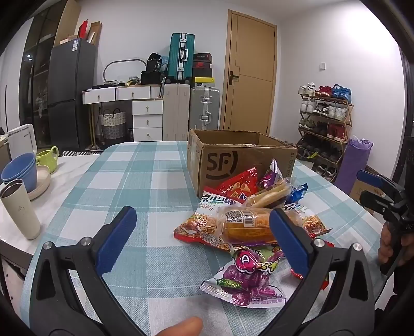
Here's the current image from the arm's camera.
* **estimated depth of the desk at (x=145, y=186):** 37 cm
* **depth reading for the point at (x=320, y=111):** 155 cm
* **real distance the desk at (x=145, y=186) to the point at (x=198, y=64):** 212 cm
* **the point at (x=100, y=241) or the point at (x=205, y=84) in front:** The point at (x=100, y=241)
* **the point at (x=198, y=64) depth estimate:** 194 cm
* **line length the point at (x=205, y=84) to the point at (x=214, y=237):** 215 cm
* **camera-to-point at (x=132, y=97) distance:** 175 cm
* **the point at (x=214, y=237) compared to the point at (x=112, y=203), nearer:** The point at (x=214, y=237)
